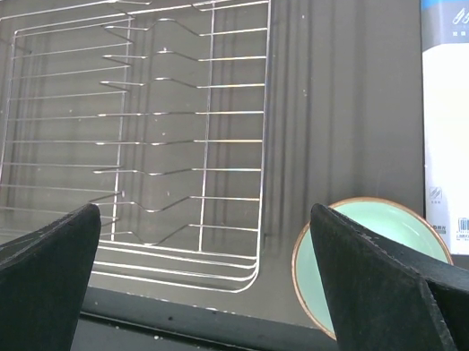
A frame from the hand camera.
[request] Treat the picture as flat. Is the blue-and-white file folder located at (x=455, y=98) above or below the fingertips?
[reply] Above
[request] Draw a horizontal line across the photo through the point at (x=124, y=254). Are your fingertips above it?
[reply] Yes
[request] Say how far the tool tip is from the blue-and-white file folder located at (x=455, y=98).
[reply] About 28.9 centimeters
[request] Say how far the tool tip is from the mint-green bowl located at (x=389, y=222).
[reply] About 20.1 centimeters
